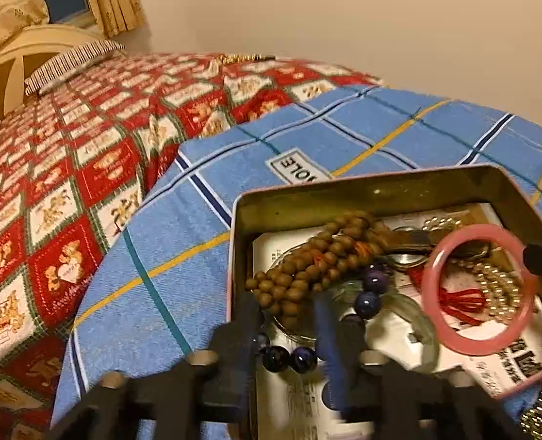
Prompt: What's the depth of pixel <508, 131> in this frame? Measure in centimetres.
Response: approx. 25.8 cm

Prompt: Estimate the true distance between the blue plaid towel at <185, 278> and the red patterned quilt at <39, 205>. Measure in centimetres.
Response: approx. 27.9 cm

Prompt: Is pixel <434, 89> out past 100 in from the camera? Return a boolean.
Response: false

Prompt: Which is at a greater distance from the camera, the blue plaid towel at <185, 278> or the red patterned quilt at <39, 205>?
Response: the red patterned quilt

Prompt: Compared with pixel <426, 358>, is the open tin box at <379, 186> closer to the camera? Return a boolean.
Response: false

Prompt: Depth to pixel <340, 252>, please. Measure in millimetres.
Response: approx. 158 mm

